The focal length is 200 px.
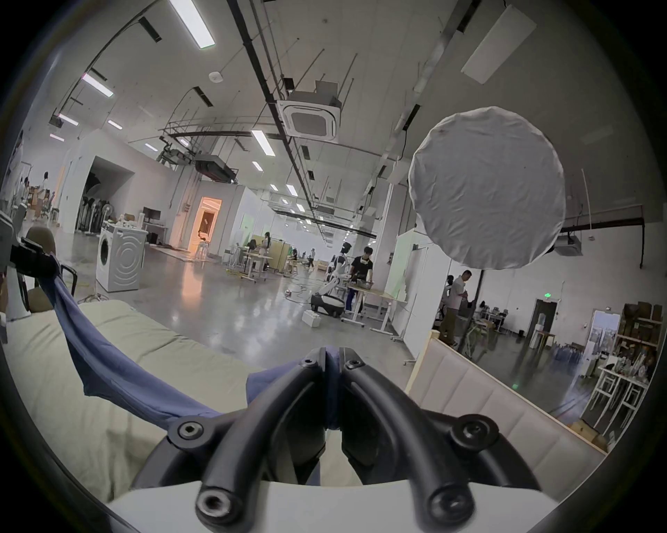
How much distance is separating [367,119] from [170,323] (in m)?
6.054

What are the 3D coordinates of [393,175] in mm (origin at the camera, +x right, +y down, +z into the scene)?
(1412, -2191, 4246)

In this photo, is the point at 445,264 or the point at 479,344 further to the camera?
the point at 479,344

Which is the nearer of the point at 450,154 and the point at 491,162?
the point at 491,162

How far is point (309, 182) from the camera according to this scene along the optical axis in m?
7.708

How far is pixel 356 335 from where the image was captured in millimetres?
3243

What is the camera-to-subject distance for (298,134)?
315.8 cm

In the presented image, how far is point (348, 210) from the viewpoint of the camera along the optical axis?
7.287 m

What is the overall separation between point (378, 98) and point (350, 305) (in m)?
5.133

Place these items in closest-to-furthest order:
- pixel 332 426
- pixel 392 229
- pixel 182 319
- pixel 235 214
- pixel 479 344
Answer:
pixel 332 426 < pixel 182 319 < pixel 479 344 < pixel 392 229 < pixel 235 214

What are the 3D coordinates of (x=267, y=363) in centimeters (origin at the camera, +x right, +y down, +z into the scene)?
(-62.7, 91.9, 165.9)

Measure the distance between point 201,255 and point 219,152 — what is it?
376.6 cm

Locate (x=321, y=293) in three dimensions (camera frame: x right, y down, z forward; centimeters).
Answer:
(-26.5, 55.6, 409.8)

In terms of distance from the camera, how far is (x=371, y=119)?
4320 millimetres

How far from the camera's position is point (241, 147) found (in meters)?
5.828

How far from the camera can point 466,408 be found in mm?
483

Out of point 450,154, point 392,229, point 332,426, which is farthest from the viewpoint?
point 392,229

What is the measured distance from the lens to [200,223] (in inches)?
256.37

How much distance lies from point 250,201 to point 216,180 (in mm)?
1635

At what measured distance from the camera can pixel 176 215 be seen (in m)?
5.633

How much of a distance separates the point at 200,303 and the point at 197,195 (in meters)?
6.077

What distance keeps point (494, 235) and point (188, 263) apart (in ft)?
20.914

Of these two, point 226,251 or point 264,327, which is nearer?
point 264,327
